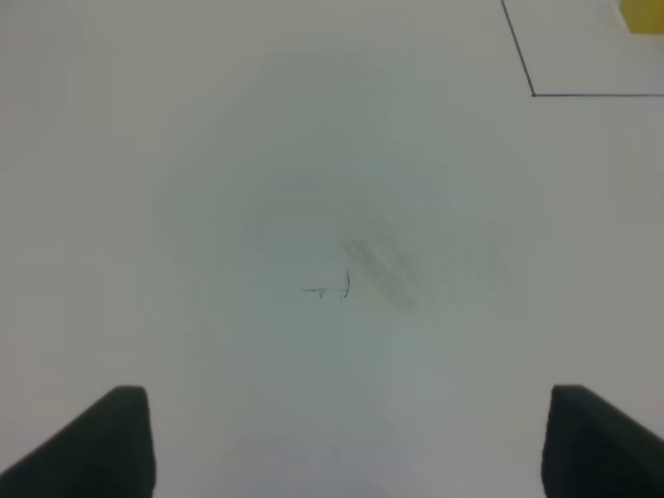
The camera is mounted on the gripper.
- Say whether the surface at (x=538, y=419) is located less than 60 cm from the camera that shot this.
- Yes
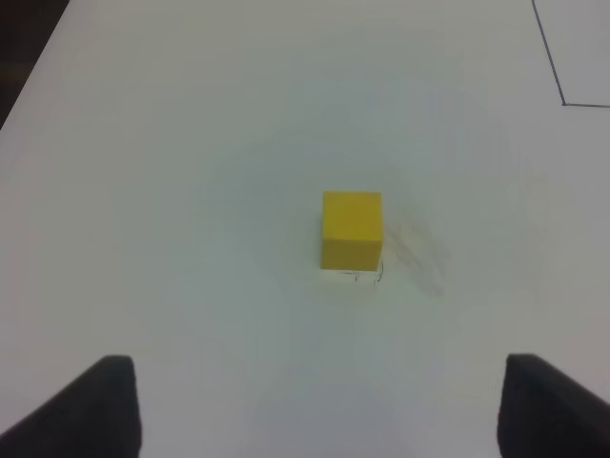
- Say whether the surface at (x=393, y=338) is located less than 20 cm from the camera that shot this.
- No
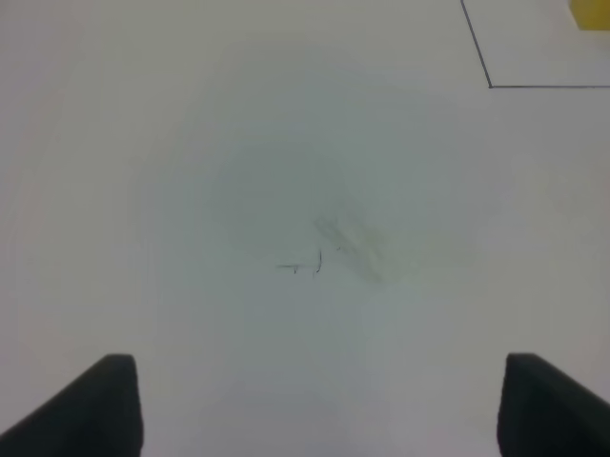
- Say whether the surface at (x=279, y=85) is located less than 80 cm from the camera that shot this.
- Yes
